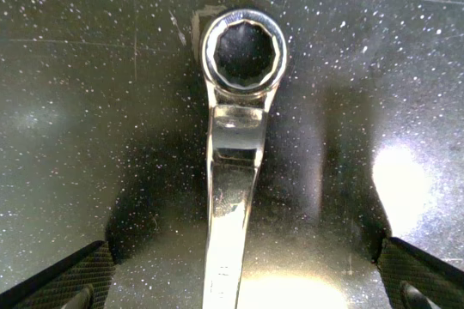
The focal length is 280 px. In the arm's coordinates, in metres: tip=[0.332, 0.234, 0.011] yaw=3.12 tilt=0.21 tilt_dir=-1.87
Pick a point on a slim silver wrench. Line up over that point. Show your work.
Slim silver wrench: pixel (241, 80)
Going straight down, the gripper lands at: (239, 258)
Offset right in the picture ≈ 0.001 m
Offset up in the picture ≈ 0.059 m
Picture right, in the arm's axes = (cos(yaw), sin(yaw)) = (cos(3.12), sin(3.12)) = (-1.000, 0.022)
Picture up, in the arm's axes = (-sin(yaw), cos(yaw)) = (-0.022, -1.000)
Move = offset right * picture right + offset up * picture up = 0.001 * (-1.000, 0.022) + 0.059 * (-0.022, -1.000) = (-0.002, -0.059) m
New position = tip + move = (0.332, 0.234) + (-0.002, -0.059) = (0.330, 0.175) m
Length of the move = sqrt((-0.002)^2 + (-0.059)^2) = 0.059 m
Lined up before moving (within 0.02 m)? 0.059 >= 0.02, so no
